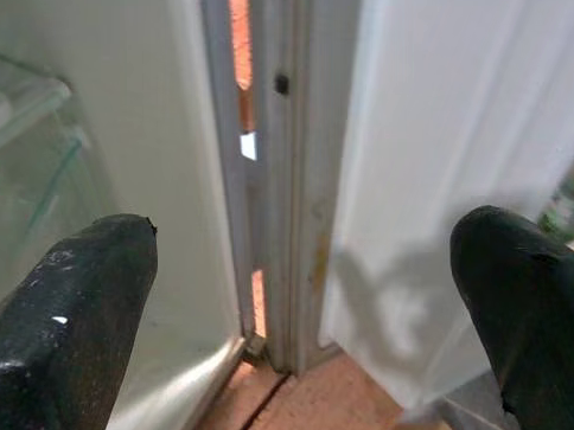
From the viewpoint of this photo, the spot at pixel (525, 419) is 7.7 centimeters away.
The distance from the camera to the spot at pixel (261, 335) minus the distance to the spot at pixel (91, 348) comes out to 30.4 centimeters.
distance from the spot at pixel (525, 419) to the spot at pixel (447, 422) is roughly 56.7 centimeters
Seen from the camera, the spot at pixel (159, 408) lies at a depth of 34.6 centimeters.
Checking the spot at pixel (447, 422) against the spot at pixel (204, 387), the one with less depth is the spot at pixel (204, 387).
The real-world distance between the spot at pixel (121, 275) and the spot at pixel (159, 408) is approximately 30.4 centimeters.
